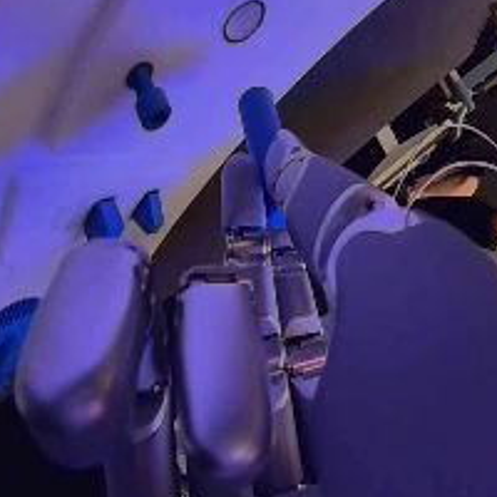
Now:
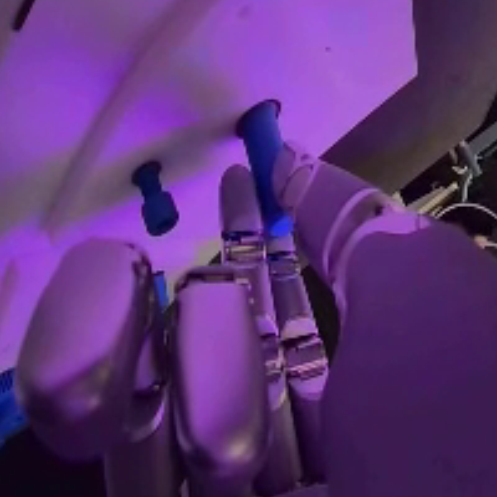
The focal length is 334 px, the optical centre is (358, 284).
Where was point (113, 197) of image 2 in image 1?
[109, 100]
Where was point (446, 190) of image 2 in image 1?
[440, 127]
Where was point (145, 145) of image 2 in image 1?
[139, 44]
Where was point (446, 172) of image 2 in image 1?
[439, 109]
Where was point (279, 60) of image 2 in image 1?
out of view
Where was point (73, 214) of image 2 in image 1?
[72, 118]
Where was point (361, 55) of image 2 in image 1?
out of view
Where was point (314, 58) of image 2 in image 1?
out of view
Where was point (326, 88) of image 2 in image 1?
out of view
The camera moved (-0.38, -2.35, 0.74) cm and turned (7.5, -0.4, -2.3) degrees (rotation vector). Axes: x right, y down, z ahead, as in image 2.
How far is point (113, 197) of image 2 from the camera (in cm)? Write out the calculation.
Match in image 1: (109, 100)
Lens distortion: too large to triangulate
Estimated depth: about 11.0 cm
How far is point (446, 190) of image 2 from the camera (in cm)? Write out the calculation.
Match in image 1: (440, 127)
Lens distortion: too large to triangulate
Estimated depth: about 149.5 cm
